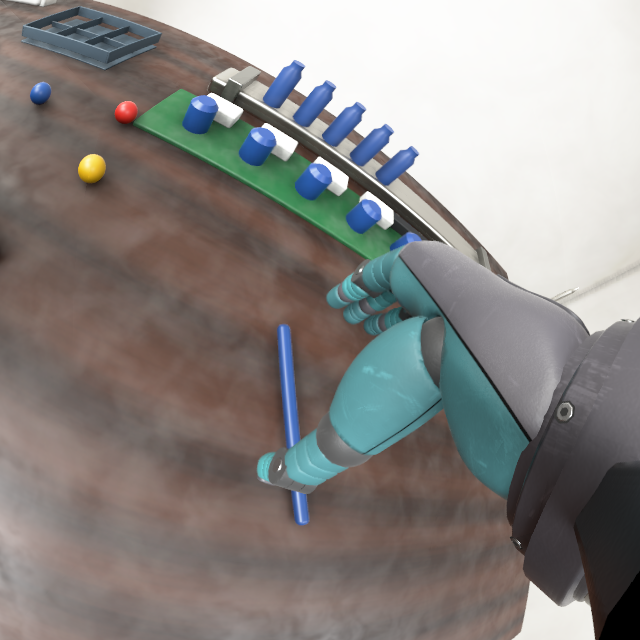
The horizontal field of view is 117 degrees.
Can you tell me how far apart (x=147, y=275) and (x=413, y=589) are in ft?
1.40

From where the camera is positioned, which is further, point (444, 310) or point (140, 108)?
point (140, 108)

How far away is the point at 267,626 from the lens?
167mm

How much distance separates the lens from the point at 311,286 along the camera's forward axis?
337 millimetres

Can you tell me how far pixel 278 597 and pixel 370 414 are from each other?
0.23 metres

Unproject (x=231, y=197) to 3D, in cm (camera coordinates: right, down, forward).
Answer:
(-9.7, -13.4, 31.8)

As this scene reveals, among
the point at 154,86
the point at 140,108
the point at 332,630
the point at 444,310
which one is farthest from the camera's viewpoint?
the point at 154,86

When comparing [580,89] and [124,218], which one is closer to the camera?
[124,218]

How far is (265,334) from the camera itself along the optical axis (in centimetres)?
28.1

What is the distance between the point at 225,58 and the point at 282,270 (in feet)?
1.59

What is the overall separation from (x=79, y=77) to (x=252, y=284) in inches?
15.31

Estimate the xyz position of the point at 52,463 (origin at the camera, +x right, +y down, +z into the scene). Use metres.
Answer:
(-0.178, 0.095, 0.140)

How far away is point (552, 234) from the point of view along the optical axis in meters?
1.01

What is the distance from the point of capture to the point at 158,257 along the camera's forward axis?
24.4cm

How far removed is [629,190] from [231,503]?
1498mm

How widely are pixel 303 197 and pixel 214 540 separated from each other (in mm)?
376

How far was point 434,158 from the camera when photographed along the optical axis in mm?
893

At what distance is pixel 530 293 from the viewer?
0.07m

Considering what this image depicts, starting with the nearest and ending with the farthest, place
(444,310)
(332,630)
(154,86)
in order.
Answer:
1. (444,310)
2. (332,630)
3. (154,86)

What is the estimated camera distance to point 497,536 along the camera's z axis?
0.38 metres

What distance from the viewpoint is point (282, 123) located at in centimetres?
40.4

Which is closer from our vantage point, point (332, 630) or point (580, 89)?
point (332, 630)

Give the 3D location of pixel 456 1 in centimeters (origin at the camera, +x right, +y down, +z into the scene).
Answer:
(35.1, -82.0, 45.2)
